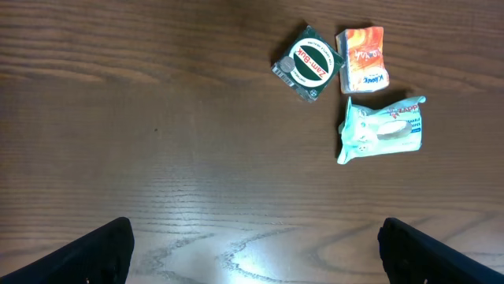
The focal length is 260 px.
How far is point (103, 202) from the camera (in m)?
0.29
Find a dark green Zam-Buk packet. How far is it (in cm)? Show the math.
Location: (310, 63)
Edges: (290, 86), (327, 44)
Apparent span = √((327 − 290)² + (86 − 44)²) = 56 px
True span ≈ 6.6 cm
Distance = focal length × true span / apparent span = 260 × 6.6 / 56 = 30.6 cm
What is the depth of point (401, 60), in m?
0.34
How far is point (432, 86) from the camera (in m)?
0.35
